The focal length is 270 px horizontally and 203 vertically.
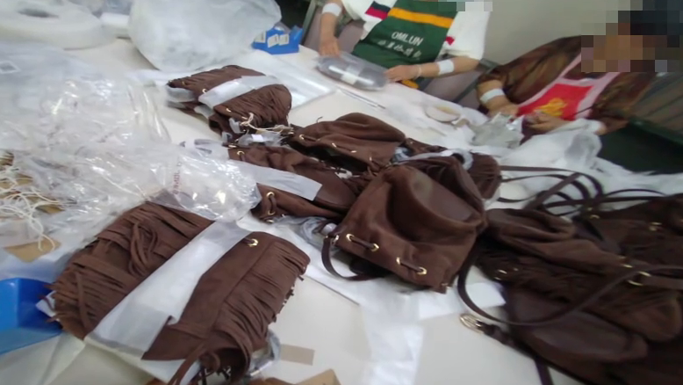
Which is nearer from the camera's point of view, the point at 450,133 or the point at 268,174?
the point at 268,174

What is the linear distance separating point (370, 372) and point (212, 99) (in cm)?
70.2

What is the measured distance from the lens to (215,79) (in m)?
0.617

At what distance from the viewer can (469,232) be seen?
21.35 inches

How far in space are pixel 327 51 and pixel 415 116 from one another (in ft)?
1.830

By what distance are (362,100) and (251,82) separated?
0.511 metres

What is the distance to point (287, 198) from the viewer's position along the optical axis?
0.442 meters

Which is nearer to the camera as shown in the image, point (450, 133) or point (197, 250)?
point (197, 250)

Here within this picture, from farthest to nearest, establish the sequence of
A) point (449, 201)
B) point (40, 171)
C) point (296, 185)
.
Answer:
point (449, 201) → point (296, 185) → point (40, 171)

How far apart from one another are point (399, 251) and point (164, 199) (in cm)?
34.6

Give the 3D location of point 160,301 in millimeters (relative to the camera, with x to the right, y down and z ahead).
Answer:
(-155, 126, 198)

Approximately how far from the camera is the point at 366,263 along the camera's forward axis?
1.568 feet

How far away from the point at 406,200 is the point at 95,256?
426mm

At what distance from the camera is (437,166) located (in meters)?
0.628

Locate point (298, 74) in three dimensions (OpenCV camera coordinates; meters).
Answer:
(-0.162, -0.546, 1.006)

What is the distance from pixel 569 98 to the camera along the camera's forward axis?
4.816 feet

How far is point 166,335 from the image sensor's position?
0.195 meters

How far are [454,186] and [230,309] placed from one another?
49.8 cm

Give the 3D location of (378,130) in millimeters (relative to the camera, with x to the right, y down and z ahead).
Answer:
(70, -180, 670)

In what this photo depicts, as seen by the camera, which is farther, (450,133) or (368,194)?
(450,133)

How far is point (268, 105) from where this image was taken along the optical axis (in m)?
0.630

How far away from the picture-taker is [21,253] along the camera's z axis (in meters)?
0.225

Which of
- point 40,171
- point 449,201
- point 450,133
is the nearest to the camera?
point 40,171
